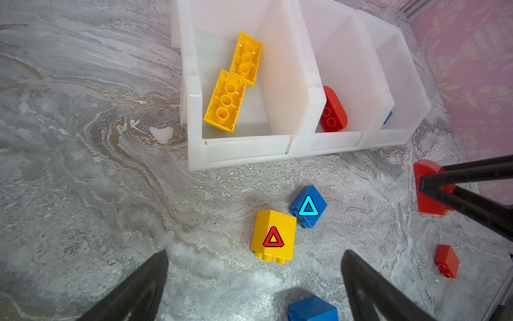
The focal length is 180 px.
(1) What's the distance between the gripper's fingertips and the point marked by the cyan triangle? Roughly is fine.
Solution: 141 millimetres.
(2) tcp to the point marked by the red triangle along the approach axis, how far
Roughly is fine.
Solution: 62 millimetres.
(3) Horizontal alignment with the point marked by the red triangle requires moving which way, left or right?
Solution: Right.
